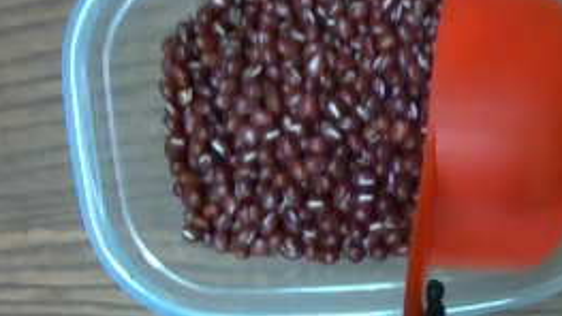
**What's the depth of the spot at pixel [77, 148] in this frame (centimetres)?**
The spot at pixel [77, 148] sits about 21.0 cm away.

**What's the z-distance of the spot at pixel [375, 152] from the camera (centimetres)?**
21.6 cm or so.

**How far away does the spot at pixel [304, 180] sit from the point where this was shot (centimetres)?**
Close to 22.3 cm.

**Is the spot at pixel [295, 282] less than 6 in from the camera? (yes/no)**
No.

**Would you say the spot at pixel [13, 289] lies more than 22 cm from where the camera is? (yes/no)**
Yes.

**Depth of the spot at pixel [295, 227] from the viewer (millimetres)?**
The camera is 227 mm from the spot at pixel [295, 227].

